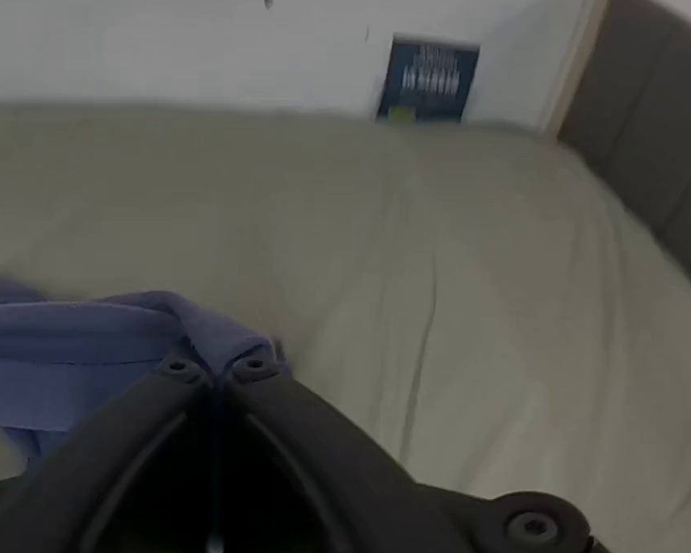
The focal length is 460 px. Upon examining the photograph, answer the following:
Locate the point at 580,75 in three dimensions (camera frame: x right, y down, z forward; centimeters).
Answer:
(45.3, -32.7, 73.8)

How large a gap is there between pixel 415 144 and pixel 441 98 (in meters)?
0.182

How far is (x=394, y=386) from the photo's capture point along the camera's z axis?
40.3 centimetres

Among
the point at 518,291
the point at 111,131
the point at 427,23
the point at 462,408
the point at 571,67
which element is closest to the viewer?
the point at 462,408

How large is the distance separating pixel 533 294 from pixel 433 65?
46.6cm

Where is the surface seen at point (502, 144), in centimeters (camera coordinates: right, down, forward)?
(27.4, -20.5, 74.1)

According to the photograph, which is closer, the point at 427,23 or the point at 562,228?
the point at 562,228

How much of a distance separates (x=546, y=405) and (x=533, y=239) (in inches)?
9.22

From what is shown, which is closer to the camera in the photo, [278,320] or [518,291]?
[278,320]

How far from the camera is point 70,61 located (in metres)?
0.594

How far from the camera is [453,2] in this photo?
67.4 centimetres

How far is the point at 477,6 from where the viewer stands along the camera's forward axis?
686 millimetres

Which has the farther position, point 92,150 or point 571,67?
point 571,67

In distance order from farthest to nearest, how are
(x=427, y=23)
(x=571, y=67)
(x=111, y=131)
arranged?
(x=571, y=67), (x=427, y=23), (x=111, y=131)

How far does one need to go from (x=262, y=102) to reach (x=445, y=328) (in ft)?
1.676

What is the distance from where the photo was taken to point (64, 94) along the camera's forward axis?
633 millimetres

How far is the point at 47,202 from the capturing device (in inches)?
17.25

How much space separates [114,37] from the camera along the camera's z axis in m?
0.586

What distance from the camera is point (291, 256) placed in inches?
18.88

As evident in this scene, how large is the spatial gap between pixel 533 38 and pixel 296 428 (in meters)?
0.892

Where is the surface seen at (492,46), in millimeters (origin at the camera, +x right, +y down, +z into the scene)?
(289, -394, 752)

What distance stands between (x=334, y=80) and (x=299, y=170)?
256 mm

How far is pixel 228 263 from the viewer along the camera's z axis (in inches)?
17.81
